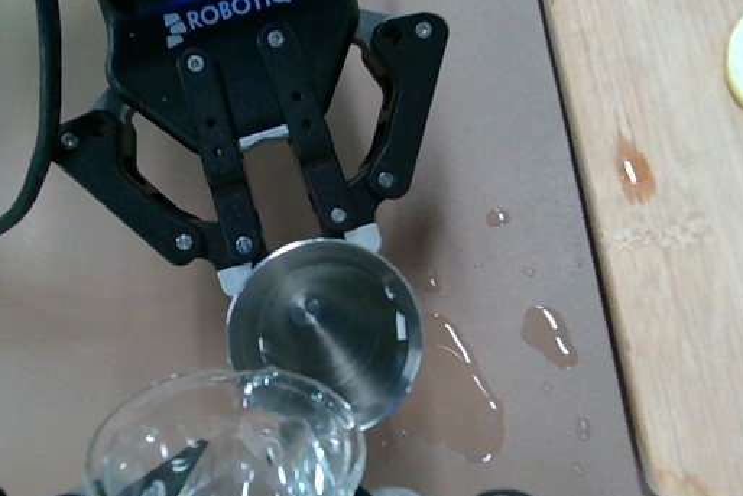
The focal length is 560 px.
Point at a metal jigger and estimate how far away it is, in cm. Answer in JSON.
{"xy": [325, 313], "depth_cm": 15.2}
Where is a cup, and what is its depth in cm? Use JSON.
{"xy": [223, 475], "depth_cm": 12.8}
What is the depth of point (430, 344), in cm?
24.9
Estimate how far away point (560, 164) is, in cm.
24.5
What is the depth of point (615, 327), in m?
0.213
